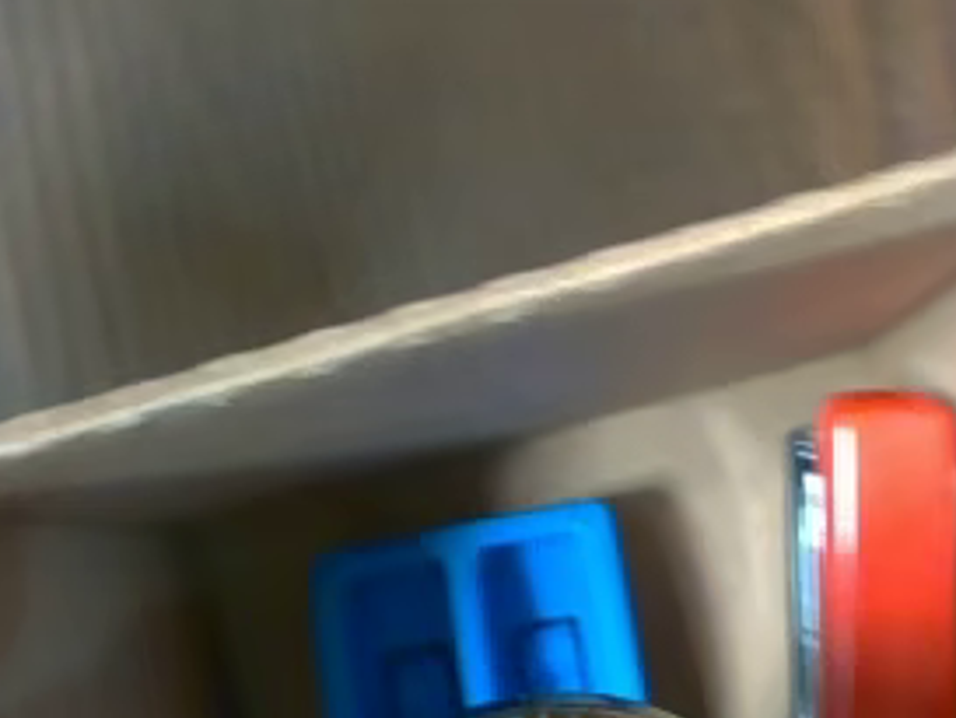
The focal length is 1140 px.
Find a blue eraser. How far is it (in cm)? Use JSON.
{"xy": [474, 614], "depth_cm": 18.8}
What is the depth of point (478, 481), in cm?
21.2
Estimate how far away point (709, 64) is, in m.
0.218
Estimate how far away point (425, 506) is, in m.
0.212
